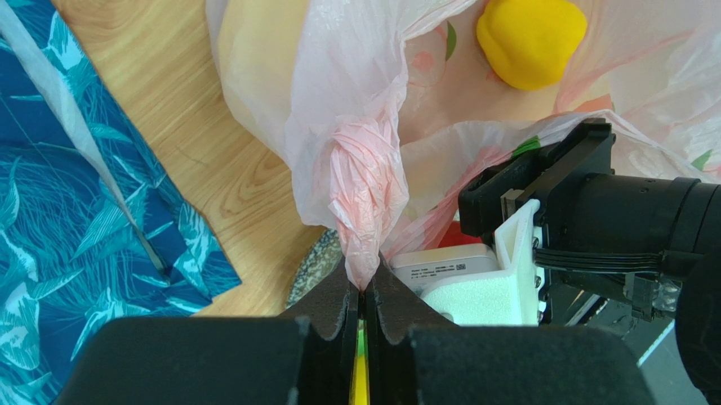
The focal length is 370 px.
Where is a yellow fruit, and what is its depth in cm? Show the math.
Position in the image: (531, 41)
Edge pixels: (479, 45), (578, 45)
Size in the image = 578 − 479 = 99 px
Physical size ≈ 8.5 cm
Distance from the camera = focal length × physical size ÷ size in the image = 370 × 8.5 ÷ 99 = 31.8 cm
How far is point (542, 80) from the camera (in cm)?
34.6
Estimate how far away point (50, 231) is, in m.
0.250
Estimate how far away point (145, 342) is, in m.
0.032
